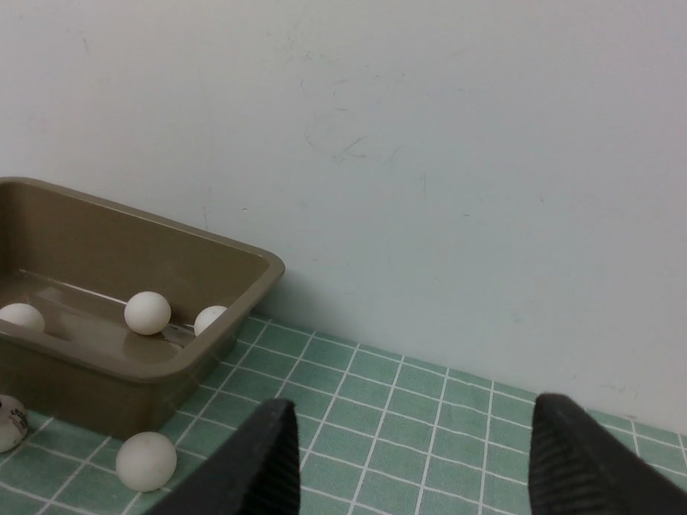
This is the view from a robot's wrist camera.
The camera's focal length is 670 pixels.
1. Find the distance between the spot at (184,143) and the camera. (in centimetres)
It's roughly 66.5 cm from the lens.
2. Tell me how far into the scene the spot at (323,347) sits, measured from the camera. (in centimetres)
It's 68.9 cm away.
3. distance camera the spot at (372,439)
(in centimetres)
The depth is 57.3 cm.
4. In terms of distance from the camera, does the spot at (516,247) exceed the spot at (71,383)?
yes
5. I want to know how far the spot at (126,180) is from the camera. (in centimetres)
Roughly 69.9 cm from the viewpoint.
